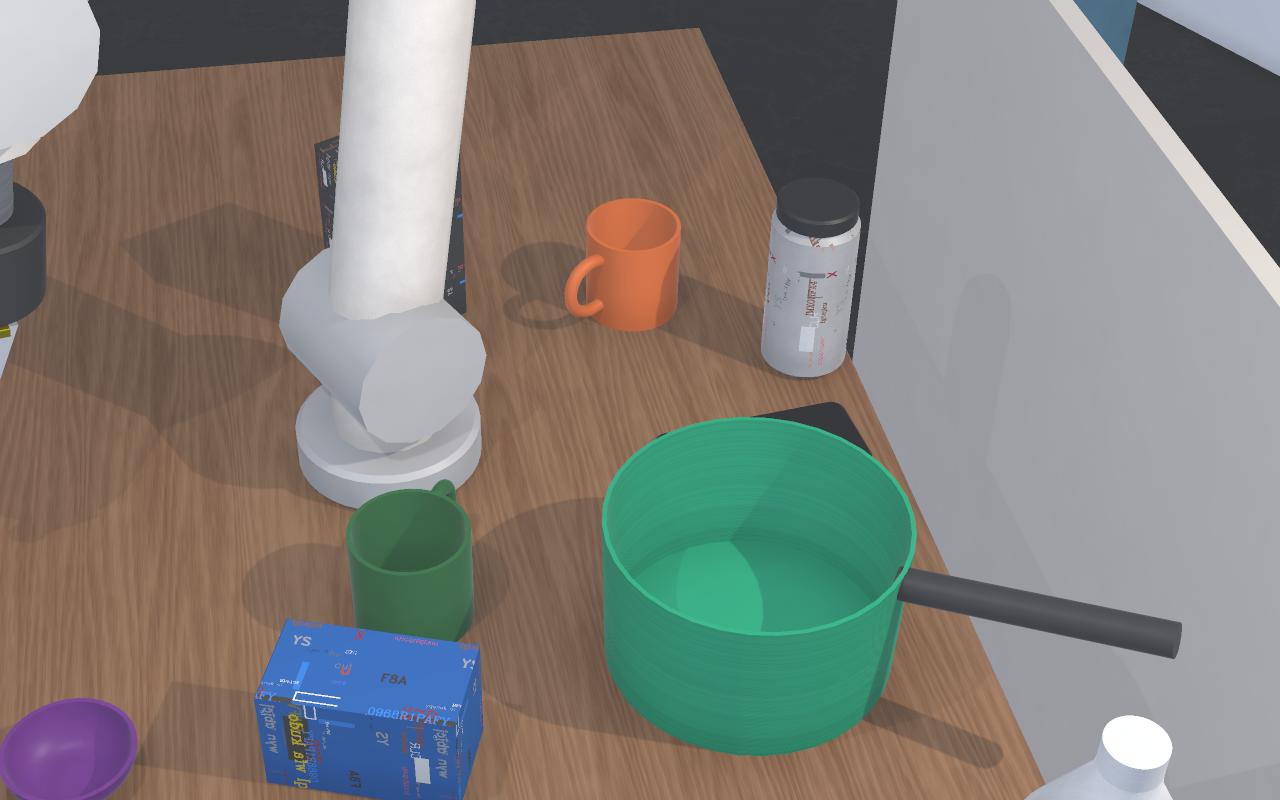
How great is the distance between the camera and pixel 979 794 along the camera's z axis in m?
1.195

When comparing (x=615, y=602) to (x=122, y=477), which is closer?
(x=615, y=602)

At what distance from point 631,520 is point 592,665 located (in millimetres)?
100

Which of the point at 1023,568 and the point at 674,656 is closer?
the point at 674,656

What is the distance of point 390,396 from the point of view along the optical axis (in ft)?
4.297

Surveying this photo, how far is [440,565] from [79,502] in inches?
12.35

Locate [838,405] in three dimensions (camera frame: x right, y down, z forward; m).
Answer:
(0.153, 0.004, 1.467)

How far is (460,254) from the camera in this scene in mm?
1516

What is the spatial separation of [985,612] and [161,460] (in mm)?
624

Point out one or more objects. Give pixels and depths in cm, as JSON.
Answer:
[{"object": "jar", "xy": [810, 277], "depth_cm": 143.3}, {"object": "mug", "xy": [628, 275], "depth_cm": 150.8}]

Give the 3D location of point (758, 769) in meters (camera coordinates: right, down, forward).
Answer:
(0.075, 0.233, 1.206)

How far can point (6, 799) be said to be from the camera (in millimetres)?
1173

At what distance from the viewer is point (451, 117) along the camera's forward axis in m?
1.233

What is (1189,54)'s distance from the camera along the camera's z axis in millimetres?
3713

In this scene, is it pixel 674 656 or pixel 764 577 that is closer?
pixel 674 656

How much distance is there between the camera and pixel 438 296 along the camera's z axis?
51.88 inches

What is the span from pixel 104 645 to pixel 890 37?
9.009 ft

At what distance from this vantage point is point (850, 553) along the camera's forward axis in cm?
131.8
